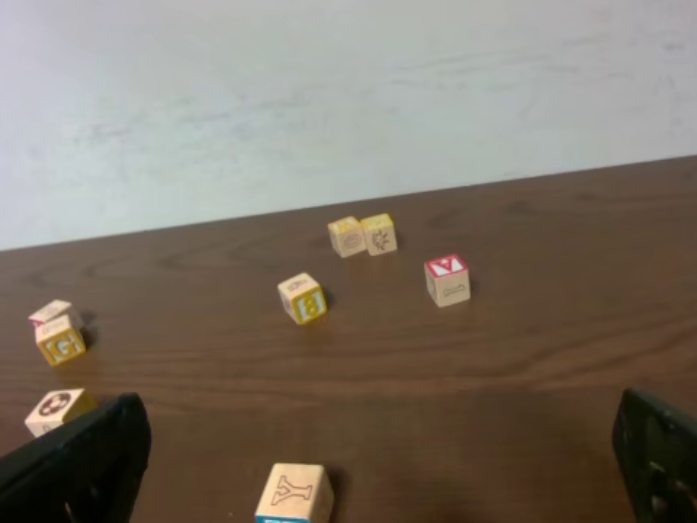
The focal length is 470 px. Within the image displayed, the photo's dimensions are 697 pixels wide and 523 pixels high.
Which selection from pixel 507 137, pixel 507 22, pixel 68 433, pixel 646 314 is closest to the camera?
pixel 68 433

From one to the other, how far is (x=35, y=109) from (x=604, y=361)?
687mm

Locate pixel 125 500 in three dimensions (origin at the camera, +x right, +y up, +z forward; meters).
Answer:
(-0.042, -0.046, 0.092)

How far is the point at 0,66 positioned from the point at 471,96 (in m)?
0.56

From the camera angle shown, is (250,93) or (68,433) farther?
(250,93)

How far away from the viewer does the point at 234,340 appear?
1.359 ft

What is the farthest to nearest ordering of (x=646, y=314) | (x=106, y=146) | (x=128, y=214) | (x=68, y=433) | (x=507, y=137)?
1. (x=128, y=214)
2. (x=106, y=146)
3. (x=507, y=137)
4. (x=646, y=314)
5. (x=68, y=433)

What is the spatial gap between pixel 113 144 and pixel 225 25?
21.9 centimetres

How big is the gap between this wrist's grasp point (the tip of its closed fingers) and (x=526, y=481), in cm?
20.0

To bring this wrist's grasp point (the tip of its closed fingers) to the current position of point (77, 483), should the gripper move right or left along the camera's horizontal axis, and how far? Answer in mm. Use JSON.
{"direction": "left", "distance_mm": 49}

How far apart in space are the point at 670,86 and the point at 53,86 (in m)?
0.71

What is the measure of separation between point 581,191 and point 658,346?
0.25m

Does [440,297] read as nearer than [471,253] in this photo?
Yes

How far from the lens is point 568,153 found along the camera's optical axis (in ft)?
1.76

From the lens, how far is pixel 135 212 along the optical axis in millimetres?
664

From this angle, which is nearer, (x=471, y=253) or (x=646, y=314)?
(x=646, y=314)

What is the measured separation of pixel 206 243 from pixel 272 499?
0.41 metres

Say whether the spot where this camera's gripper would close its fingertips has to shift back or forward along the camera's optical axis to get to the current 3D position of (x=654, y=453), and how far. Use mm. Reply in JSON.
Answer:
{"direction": "back", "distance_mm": 18}

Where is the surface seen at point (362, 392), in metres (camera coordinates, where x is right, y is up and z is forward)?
(0.010, -0.092, 0.331)

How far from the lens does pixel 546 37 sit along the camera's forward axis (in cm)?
47.8

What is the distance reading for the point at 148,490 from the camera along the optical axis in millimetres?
300

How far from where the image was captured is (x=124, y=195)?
651mm

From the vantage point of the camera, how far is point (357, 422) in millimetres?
311

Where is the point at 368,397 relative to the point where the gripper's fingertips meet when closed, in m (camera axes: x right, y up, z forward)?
(0.010, -0.060, 0.232)

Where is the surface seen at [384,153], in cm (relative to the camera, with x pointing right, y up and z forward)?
(4.4, 13.1, 56.9)

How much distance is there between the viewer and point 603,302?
35.5 centimetres

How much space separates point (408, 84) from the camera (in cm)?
52.3
